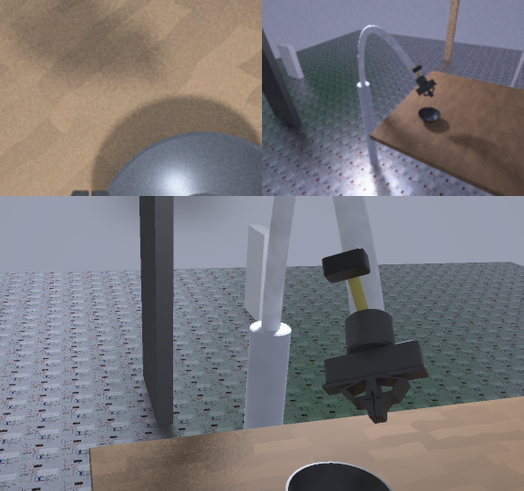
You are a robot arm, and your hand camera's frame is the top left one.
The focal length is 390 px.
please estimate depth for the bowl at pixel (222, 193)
Approx. 276 millimeters
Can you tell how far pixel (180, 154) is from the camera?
Approx. 279 millimeters
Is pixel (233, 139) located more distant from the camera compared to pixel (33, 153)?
No
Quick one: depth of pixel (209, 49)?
Approx. 362 millimeters
